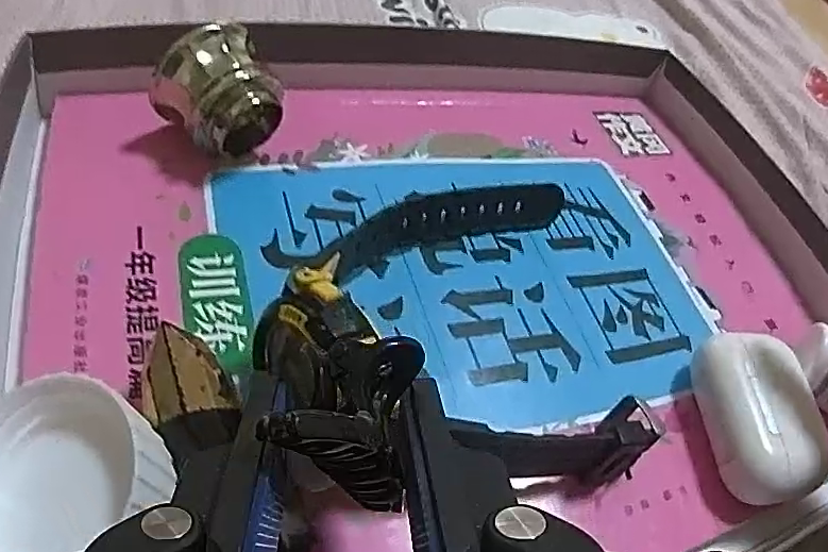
<question>Listing the white ribbed plastic lid and the shiny brass-coloured threaded metal fitting by position from left to right, someone accidentally reversed the order. Which ended up last, the shiny brass-coloured threaded metal fitting or the white ribbed plastic lid?</question>
<answer>the white ribbed plastic lid</answer>
<question>Numbering the items starting from the image's left edge, which gets number 1, the white ribbed plastic lid or the shiny brass-coloured threaded metal fitting?</question>
<answer>the white ribbed plastic lid</answer>
<question>Sorting by position in the frame with the lowest in the image listed first, which of the white ribbed plastic lid or the shiny brass-coloured threaded metal fitting comes first?</question>
<answer>the white ribbed plastic lid</answer>
